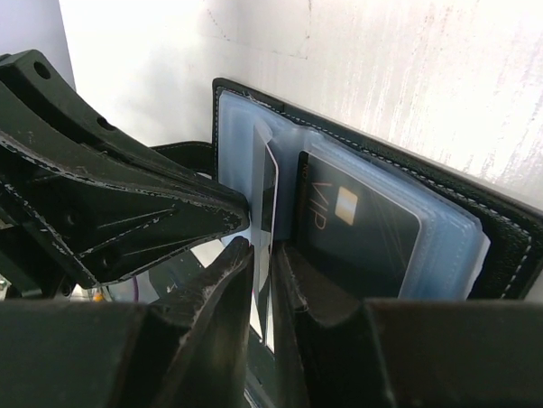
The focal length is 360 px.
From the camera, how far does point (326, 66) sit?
4.86 inches

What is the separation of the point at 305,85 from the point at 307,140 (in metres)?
0.021

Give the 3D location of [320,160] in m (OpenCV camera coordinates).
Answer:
(0.018, -0.016, 0.128)

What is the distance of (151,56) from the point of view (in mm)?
260

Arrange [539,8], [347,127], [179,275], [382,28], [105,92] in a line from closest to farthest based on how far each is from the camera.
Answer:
[539,8], [382,28], [347,127], [179,275], [105,92]

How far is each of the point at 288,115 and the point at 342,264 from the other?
64mm

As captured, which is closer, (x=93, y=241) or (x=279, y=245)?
(x=279, y=245)

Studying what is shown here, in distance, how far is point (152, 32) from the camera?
9.79 inches

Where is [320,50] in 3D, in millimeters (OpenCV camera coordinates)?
(17, -54, 124)

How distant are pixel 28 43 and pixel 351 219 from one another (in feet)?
2.227

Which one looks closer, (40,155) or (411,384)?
(411,384)

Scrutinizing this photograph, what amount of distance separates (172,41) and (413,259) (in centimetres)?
20.0

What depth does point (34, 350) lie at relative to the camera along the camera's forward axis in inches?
1.18

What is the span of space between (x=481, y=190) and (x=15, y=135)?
0.499 ft

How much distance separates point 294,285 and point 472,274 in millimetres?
46

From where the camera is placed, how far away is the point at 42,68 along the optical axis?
153mm

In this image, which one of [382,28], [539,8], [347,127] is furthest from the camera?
[347,127]

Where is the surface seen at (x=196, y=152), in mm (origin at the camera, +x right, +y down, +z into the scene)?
(-45, -31, 210)

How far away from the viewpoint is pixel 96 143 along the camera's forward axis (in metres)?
0.157

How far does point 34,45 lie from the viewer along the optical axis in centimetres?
57.7

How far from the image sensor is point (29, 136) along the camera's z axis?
0.131m

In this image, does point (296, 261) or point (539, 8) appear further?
point (296, 261)

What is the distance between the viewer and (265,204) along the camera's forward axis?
0.157 m
